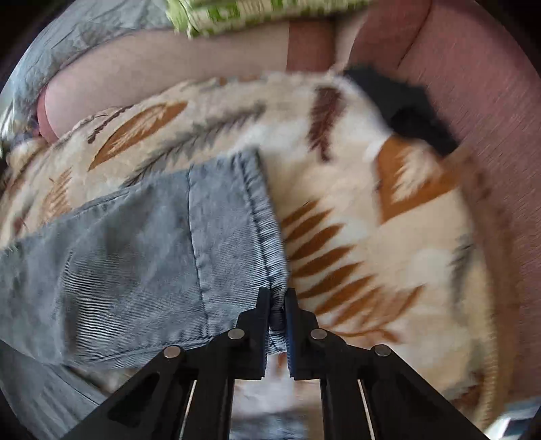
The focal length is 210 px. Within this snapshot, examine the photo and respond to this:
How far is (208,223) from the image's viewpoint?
13.2 centimetres

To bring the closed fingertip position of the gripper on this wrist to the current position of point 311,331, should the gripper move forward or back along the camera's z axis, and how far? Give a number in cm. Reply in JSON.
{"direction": "back", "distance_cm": 5.0}

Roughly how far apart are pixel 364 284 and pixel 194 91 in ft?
1.038

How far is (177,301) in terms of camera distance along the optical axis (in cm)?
11.4

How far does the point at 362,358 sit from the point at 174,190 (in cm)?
16.0

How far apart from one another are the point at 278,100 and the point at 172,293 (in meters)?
0.228

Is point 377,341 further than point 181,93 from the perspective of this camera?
No

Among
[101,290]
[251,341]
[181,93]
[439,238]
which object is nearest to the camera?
[251,341]

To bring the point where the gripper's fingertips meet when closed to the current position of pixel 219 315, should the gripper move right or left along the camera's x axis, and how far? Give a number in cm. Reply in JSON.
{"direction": "left", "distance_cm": 3.2}

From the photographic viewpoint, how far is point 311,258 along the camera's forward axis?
0.140 metres

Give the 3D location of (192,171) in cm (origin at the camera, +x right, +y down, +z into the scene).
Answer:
(-6.5, -5.3, 15.2)

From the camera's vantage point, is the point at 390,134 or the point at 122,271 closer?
the point at 122,271

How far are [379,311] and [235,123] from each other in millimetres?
214

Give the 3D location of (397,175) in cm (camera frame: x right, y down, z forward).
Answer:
(11.9, -6.0, 16.8)

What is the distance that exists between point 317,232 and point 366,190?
0.061 m

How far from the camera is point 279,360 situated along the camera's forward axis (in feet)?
0.376

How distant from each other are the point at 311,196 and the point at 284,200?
21 millimetres

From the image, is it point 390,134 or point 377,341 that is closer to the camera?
point 377,341

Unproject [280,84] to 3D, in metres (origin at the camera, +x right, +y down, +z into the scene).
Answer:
(0.009, -0.210, 0.229)

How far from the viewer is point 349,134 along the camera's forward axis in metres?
0.188

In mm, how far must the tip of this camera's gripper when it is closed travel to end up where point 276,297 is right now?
17

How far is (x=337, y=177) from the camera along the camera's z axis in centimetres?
16.4

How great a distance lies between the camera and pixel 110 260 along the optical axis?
118mm

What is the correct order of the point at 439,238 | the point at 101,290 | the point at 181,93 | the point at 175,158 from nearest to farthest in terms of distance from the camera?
the point at 101,290, the point at 439,238, the point at 175,158, the point at 181,93

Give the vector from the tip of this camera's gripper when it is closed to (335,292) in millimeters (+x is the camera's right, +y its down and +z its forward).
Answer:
(40, 0, 3)

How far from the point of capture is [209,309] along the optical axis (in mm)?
113

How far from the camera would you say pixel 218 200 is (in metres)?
0.138
